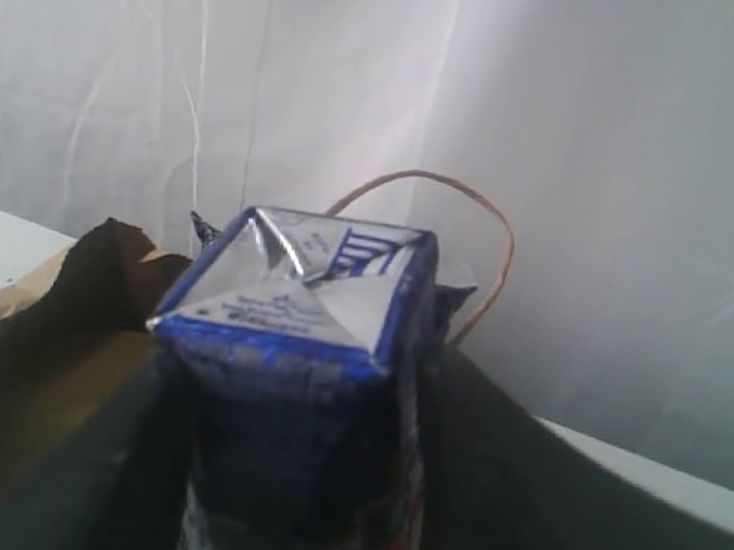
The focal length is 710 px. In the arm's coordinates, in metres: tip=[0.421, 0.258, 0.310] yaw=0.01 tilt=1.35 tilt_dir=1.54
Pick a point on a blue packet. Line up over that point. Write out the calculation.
Blue packet: at (292, 329)
Spot straight below the gripper: (286, 399)
Gap right in the image ≈ -0.003 m
Gap up in the image ≈ -0.007 m (measured in the arm's xy plane; from this camera angle, the point appears above the landing spot)
Image right, in the arm's axes = (cos(yaw), sin(yaw)) = (cos(0.01), sin(0.01)) = (1.000, 0.010)
Image up, in the arm's axes = (-sin(yaw), cos(yaw)) = (-0.010, 1.000)
Move = gap right × image right + gap up × image up = -0.003 × (1.000, 0.010) + (-0.007) × (-0.010, 1.000) = (-0.003, -0.007) m
Goal = tip + move = (0.421, 0.258) + (-0.003, -0.007) = (0.418, 0.251) m
Distance to move = √((-0.003)² + (-0.007)²) = 0.008 m
Lined up before the move (within 0.02 m)? 0.008 < 0.02, so yes
